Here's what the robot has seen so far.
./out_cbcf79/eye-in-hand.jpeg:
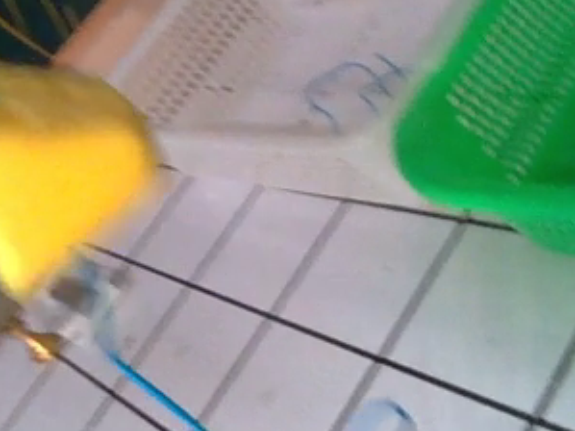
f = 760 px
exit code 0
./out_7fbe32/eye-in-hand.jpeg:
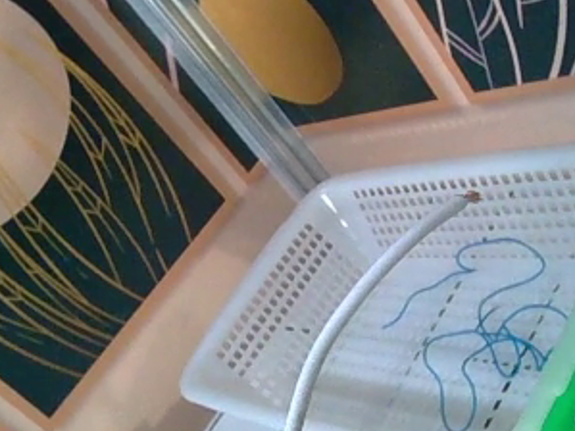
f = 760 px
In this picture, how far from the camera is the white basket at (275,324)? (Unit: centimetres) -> 71.2cm
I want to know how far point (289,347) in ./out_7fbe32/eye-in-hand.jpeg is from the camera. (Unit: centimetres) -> 71.8cm
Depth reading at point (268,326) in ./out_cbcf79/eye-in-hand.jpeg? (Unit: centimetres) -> 50.2cm
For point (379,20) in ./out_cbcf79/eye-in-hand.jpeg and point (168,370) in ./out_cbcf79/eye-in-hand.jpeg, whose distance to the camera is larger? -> point (379,20) in ./out_cbcf79/eye-in-hand.jpeg
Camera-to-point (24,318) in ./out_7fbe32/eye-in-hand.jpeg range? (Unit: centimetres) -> 73.1cm
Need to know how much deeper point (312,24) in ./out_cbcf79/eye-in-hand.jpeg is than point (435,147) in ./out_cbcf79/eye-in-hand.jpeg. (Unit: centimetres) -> 32.4cm
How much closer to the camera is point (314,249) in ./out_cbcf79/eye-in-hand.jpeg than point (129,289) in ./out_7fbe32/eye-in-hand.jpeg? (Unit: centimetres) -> 27.6cm
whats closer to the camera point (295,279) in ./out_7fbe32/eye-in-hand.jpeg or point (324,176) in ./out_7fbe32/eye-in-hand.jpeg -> point (295,279) in ./out_7fbe32/eye-in-hand.jpeg
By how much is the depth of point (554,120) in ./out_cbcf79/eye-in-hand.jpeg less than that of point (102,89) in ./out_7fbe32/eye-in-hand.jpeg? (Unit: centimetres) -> 34.2cm
